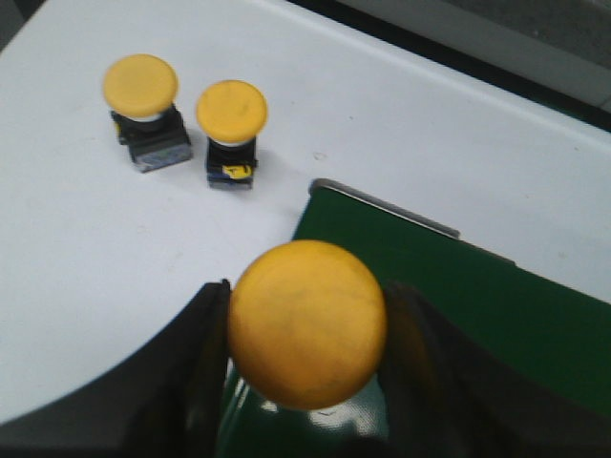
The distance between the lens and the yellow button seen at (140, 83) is 247 millimetres.
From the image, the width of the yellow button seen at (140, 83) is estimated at 37 millimetres.
